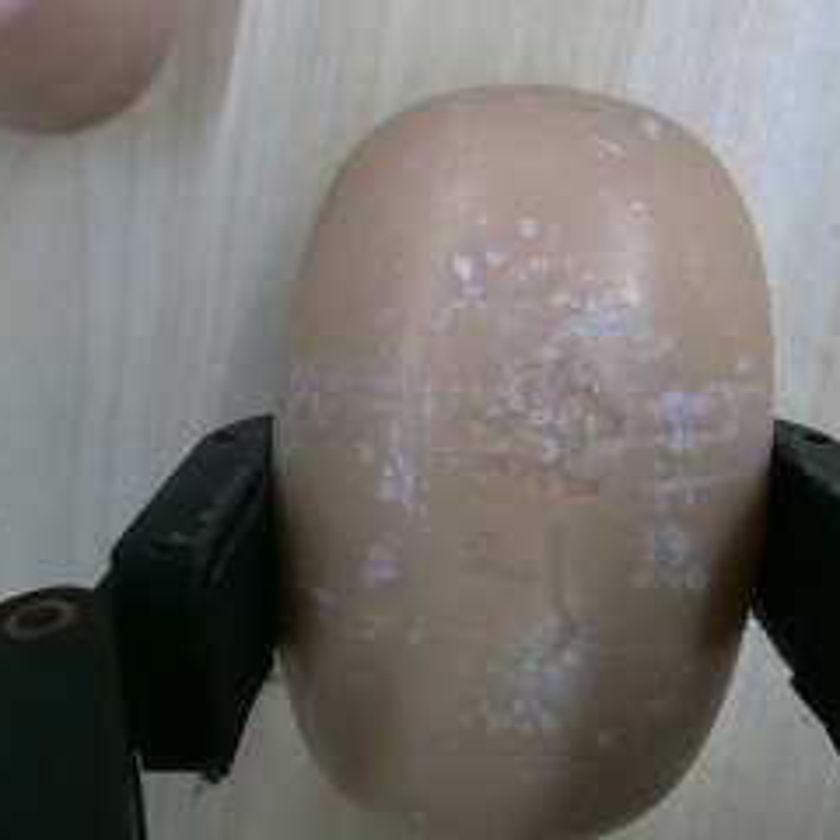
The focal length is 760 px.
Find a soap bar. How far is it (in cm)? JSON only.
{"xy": [523, 421], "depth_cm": 7.2}
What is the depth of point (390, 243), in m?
0.074
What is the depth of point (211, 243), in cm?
12.3
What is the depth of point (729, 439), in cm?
7.7
